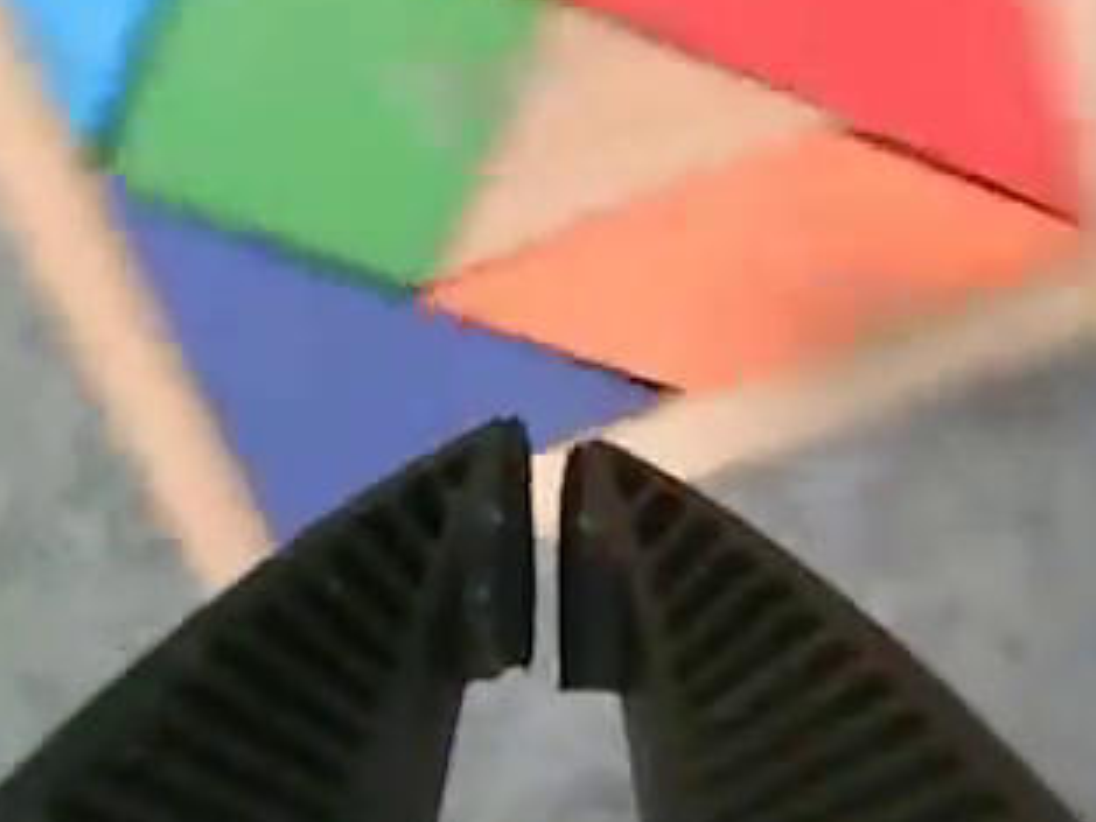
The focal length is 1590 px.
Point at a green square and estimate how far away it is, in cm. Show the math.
Position in the image: (323, 92)
Edge pixels: (161, 20), (481, 154)
Size in the image = √((481 - 161)² + (154 - 20)²) = 347 px
Actual size ≈ 3.6 cm
Distance from the camera = focal length · actual size / size in the image = 1590 · 3.6 / 347 = 16.5 cm
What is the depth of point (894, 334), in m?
0.187
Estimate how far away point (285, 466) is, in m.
0.187
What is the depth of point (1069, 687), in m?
0.215
